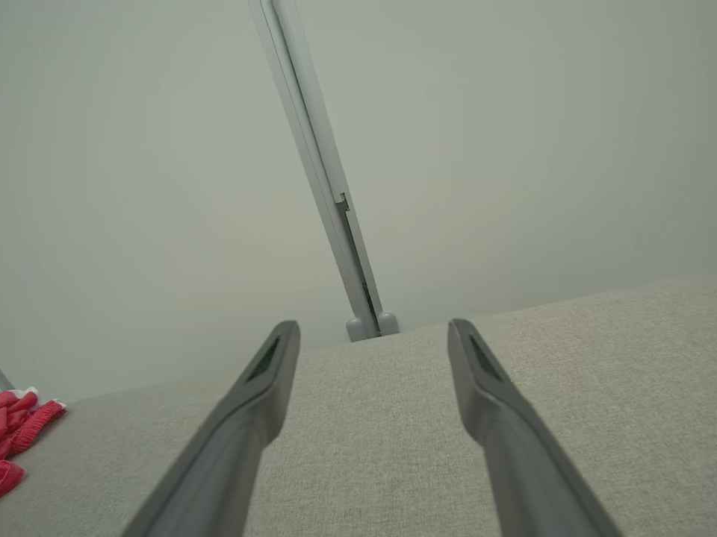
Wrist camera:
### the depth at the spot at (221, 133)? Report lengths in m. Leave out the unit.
0.69

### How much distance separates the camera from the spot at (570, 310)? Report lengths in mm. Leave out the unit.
401

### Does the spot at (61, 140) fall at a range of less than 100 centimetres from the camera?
yes

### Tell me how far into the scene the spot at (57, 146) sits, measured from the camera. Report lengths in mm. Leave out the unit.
726

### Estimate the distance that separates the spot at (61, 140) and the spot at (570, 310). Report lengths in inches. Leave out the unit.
36

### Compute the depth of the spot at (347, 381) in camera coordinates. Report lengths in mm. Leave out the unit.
371

